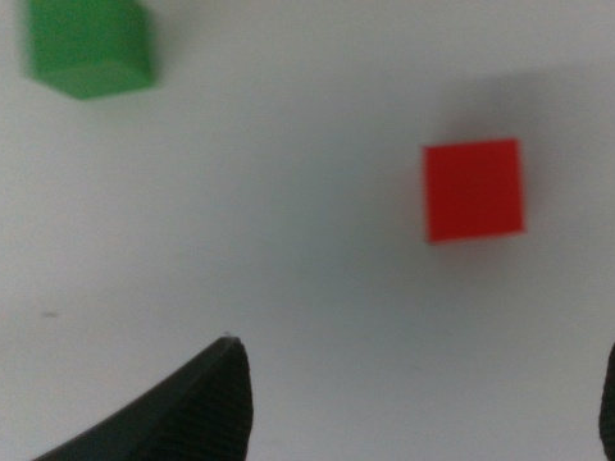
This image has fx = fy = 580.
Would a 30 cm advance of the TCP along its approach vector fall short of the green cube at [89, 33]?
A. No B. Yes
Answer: A. No
